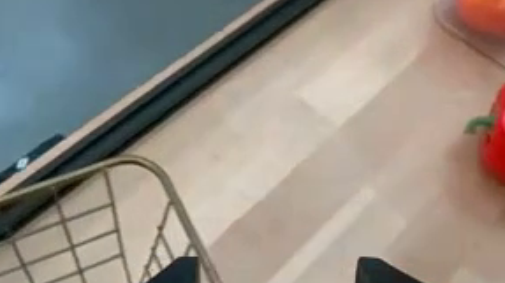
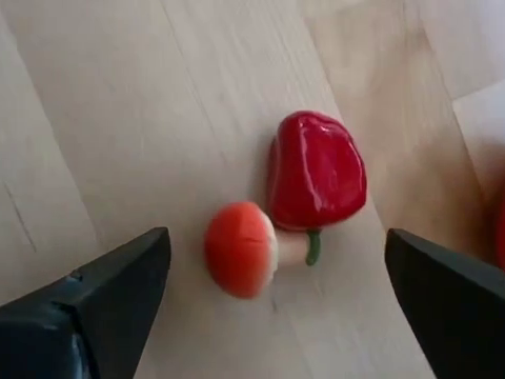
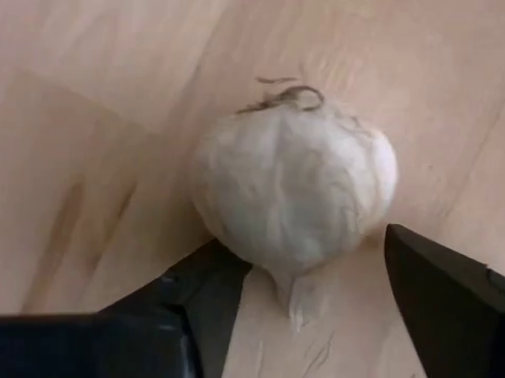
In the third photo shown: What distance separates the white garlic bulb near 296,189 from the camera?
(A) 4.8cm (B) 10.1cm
(B)
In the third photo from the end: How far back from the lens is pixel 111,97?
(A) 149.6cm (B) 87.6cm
(A)
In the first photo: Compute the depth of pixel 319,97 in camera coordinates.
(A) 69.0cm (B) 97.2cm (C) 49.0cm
(C)
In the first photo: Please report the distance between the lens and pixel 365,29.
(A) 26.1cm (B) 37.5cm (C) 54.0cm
(C)
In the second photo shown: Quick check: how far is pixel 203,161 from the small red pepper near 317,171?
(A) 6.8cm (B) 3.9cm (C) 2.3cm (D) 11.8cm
(B)
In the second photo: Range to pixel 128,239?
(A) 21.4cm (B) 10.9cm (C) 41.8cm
(B)
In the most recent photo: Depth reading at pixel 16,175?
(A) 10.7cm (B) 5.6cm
(A)
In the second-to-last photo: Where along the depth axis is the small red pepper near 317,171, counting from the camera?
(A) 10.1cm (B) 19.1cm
(A)
